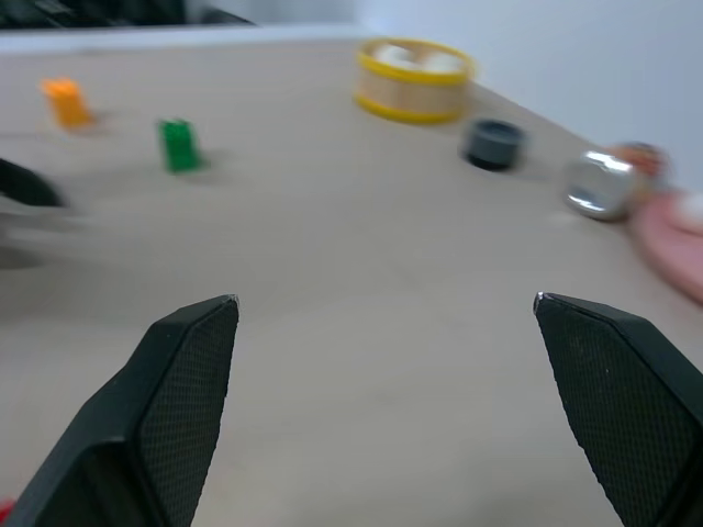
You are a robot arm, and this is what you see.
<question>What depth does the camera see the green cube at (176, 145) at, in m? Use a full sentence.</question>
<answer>The distance from the camera to the green cube at (176, 145) is 0.403 metres.</answer>
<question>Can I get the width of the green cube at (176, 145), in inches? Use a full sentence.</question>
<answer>A gripper closing on the green cube at (176, 145) needs an opening of about 1.3 inches.</answer>
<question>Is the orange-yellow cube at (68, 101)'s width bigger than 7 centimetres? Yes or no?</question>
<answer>no</answer>
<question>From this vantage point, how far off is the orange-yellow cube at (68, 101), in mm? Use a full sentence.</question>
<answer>The distance from the camera to the orange-yellow cube at (68, 101) is 450 millimetres.</answer>
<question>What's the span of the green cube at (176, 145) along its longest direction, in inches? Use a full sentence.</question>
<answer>From one end to the other, the green cube at (176, 145) is roughly 1.9 inches.</answer>
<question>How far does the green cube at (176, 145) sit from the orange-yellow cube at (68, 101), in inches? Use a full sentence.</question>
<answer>Going straight from the orange-yellow cube at (68, 101) to the green cube at (176, 145) covers 6.0 inches.</answer>
